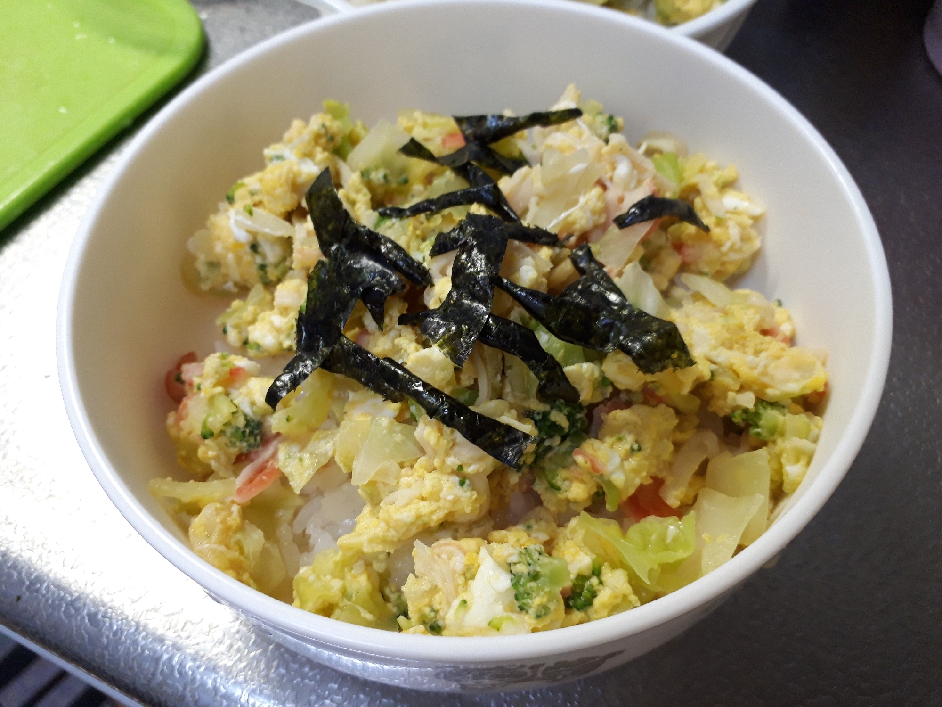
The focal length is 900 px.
Query: What's the depth of the chopped vegetable at (x=645, y=542) in this frame? (Unit: m) Just the number.
Result: 0.14
Query: What is the direct line distance between the chopped vegetable at (x=645, y=542) and the broccoli floret at (x=557, y=440)? (Unit: m) Just the number.
Result: 0.02
Query: would the food in bowl at (x=485, y=373) be more than 0.08 meters across
Reply YES or NO.
Result: YES
